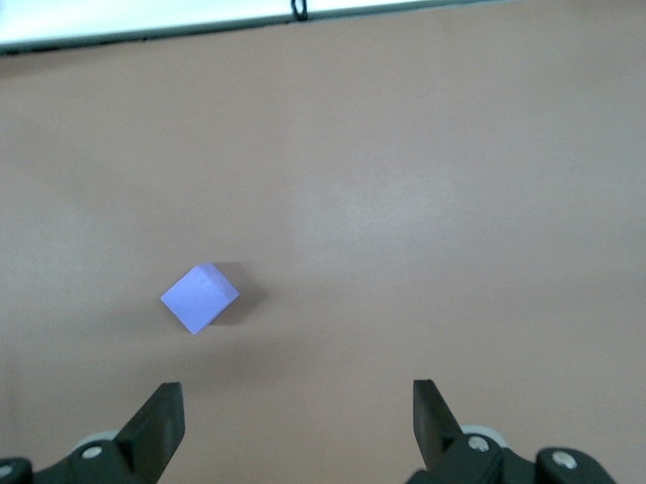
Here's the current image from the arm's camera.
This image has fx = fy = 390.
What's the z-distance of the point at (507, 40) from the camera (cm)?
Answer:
About 53.2 centimeters
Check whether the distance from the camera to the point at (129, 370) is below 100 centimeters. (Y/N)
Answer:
Y
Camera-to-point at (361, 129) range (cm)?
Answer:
About 52.3 centimeters
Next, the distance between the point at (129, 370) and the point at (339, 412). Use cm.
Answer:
About 28.1 centimeters
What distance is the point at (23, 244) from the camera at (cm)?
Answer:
About 50.6 centimeters
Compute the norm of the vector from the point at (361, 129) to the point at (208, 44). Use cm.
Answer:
About 23.5 centimeters
